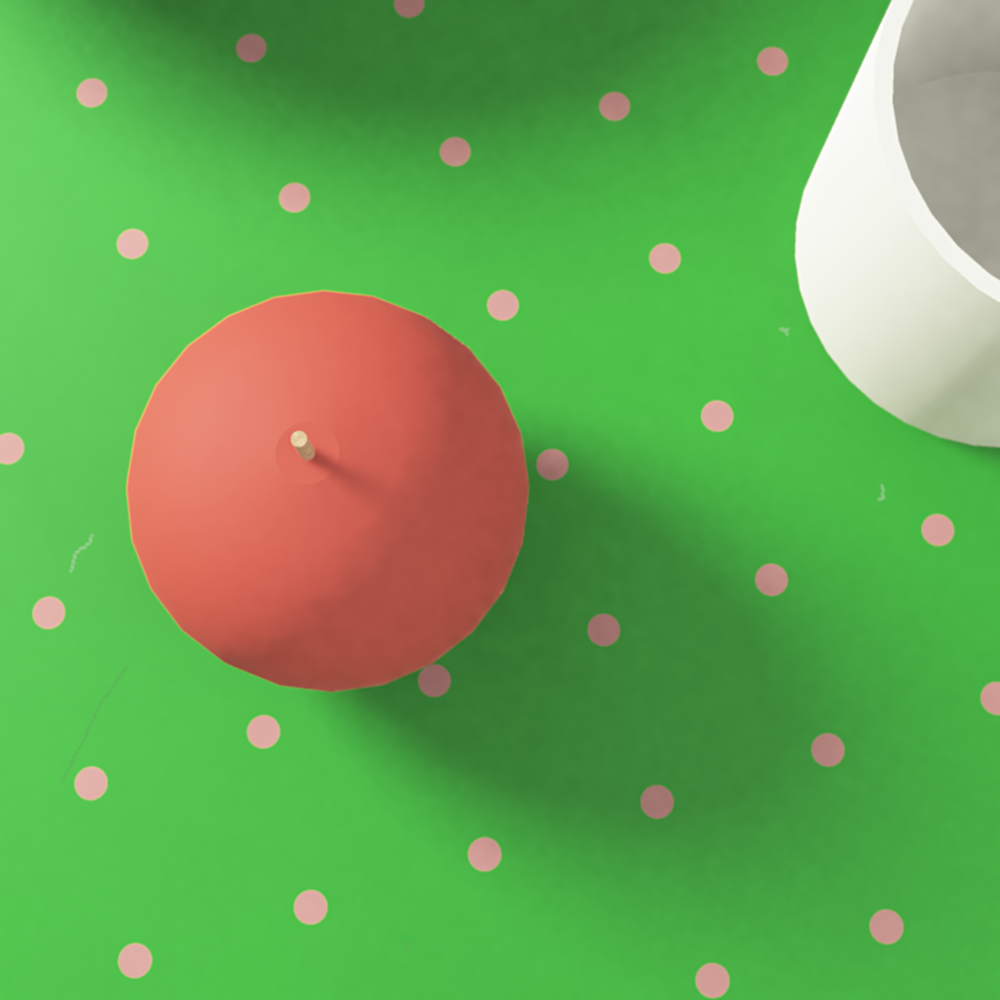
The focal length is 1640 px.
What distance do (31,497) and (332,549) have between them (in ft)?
0.314

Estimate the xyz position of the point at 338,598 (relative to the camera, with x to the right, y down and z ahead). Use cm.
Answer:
(-2.6, 1.6, 26.7)

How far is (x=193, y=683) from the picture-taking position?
0.324 meters

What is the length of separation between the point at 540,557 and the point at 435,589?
0.193 feet

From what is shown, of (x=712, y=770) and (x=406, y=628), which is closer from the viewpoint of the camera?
(x=406, y=628)

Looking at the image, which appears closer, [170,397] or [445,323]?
[170,397]

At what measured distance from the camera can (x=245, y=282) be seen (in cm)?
33.9

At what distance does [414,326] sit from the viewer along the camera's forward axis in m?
0.282

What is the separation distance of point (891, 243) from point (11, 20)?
19.5 centimetres

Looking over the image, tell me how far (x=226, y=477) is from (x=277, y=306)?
34 millimetres

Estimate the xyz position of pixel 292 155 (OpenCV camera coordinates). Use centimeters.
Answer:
(-4.3, -7.2, 34.4)

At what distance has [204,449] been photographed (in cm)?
26.8

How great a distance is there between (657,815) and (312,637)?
0.285 feet

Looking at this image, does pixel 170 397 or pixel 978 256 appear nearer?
pixel 170 397

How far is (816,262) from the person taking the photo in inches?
12.58

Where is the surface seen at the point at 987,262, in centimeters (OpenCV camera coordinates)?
(9.9, -4.8, 33.4)

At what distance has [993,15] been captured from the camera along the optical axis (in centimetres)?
31.6

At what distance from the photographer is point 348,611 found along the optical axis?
0.268 m

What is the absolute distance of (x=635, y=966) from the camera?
0.313 metres

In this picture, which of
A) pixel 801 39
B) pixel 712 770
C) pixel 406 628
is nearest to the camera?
pixel 406 628

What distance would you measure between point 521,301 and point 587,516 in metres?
0.047

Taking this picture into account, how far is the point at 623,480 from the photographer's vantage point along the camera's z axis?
330 millimetres

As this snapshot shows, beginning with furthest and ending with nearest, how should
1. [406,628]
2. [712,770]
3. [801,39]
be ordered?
[801,39] → [712,770] → [406,628]
